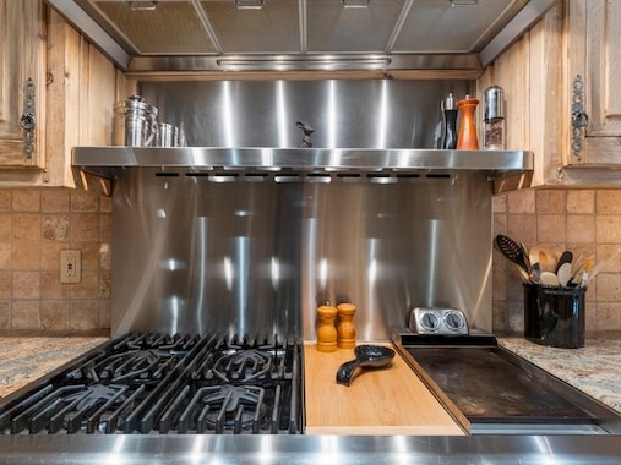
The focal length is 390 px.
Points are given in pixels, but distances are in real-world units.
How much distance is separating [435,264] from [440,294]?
10 centimetres

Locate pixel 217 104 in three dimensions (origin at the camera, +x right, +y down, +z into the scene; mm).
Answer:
(-317, -434, 1325)

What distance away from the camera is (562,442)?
0.68 metres

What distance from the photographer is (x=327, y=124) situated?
133cm

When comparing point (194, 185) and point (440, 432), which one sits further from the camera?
point (194, 185)

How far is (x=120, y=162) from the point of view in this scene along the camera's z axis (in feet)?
3.17

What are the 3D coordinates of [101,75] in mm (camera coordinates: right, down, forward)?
(-622, -466, 1150)

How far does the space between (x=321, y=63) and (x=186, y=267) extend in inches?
31.4

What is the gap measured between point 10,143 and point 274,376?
87 cm

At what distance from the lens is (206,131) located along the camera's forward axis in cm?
133

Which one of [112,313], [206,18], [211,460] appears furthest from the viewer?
[112,313]

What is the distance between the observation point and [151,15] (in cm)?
102

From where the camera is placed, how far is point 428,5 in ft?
3.23

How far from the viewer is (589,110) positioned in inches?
38.6

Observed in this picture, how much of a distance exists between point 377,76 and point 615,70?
631mm

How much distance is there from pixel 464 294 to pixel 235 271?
29.9 inches

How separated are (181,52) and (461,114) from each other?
90 centimetres

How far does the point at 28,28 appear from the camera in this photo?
0.96 m

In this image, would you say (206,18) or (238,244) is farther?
(238,244)

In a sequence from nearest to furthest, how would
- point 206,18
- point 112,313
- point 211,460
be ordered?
point 211,460, point 206,18, point 112,313

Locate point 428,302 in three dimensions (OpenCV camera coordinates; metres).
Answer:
(0.39, 0.23, 1.29)

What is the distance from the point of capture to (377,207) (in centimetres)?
130

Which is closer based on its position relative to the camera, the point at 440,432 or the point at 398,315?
the point at 440,432
